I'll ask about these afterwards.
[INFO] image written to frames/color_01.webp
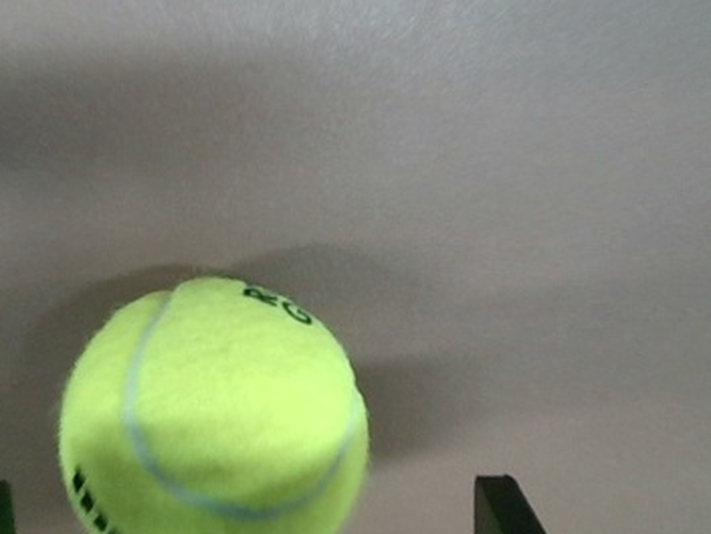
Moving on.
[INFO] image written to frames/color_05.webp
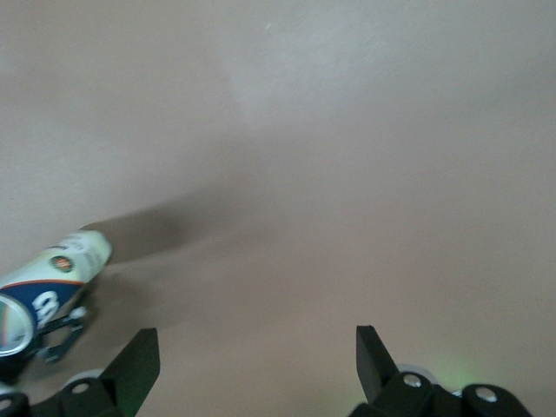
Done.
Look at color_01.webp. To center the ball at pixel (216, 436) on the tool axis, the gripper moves 0.004 m to the left and 0.020 m up.
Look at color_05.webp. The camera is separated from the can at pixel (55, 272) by 0.411 m.
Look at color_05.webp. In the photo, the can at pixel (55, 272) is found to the left of the gripper.
